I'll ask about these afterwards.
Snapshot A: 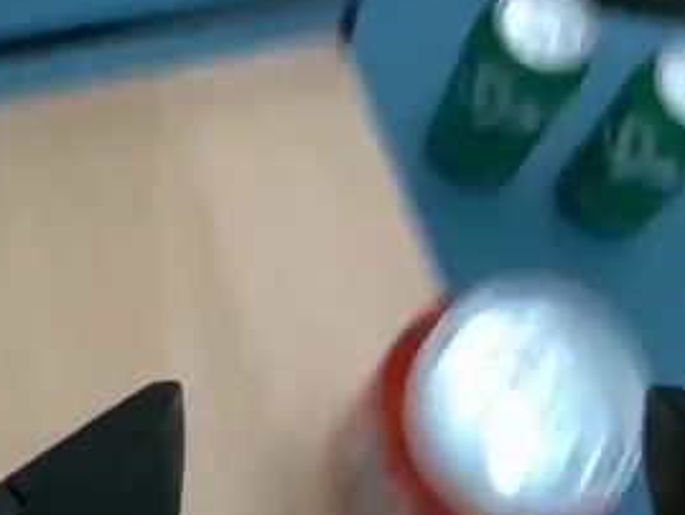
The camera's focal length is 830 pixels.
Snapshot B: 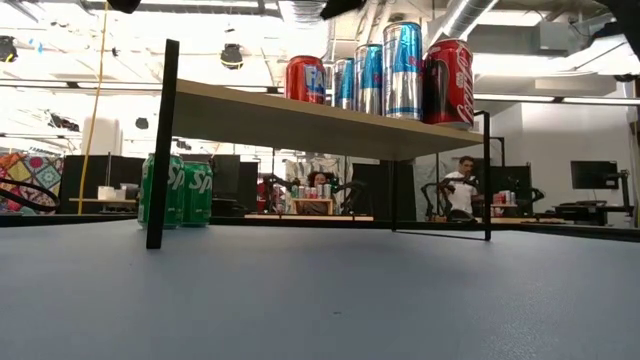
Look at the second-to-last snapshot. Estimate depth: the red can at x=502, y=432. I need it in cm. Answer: around 17.9 cm
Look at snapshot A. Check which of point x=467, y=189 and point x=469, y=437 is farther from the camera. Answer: point x=467, y=189
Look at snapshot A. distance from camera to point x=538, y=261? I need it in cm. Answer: around 49.1 cm
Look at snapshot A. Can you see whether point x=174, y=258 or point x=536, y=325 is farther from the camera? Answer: point x=174, y=258
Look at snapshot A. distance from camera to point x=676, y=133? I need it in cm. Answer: around 40.7 cm
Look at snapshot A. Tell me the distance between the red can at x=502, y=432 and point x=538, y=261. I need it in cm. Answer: around 32.5 cm
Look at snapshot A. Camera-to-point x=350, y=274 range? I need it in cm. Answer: around 31.9 cm
